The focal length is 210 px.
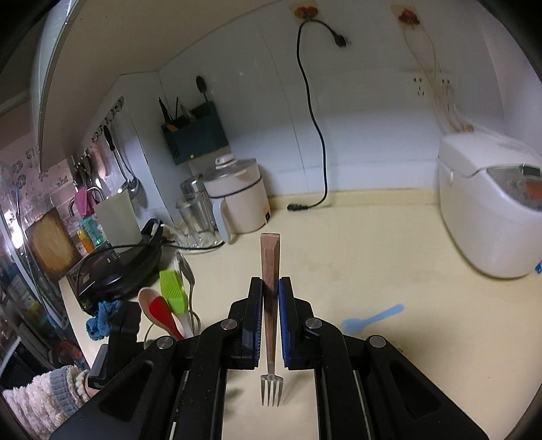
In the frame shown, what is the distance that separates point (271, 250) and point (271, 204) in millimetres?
594

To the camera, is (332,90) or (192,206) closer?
(332,90)

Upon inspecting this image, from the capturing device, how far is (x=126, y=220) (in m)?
0.523

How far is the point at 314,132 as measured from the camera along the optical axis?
517 millimetres

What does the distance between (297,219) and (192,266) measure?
12.63 inches

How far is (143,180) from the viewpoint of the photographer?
659 mm

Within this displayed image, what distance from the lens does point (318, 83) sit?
1.409 feet

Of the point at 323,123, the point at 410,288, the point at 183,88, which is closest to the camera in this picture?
the point at 410,288

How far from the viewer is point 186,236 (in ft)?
1.966

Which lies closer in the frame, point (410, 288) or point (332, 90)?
point (410, 288)

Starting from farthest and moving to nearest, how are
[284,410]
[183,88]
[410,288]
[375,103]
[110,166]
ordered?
[110,166] → [183,88] → [375,103] → [410,288] → [284,410]

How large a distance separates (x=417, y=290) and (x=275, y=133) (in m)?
0.533

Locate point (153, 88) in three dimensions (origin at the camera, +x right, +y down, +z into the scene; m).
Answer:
(-0.432, -0.538, 0.562)

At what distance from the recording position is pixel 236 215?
0.569 meters

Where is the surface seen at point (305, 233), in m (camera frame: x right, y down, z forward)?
(0.094, 0.007, 0.522)

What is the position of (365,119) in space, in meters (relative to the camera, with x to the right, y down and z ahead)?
(0.248, -0.284, 0.437)

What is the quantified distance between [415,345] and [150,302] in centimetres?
33.5

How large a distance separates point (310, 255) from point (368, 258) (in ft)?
0.409

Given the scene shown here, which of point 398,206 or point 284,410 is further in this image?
point 398,206

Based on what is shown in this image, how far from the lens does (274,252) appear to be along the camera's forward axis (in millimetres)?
105

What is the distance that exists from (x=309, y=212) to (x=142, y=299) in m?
0.511

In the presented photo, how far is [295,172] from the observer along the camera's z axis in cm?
60.9

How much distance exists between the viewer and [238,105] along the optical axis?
0.551 meters
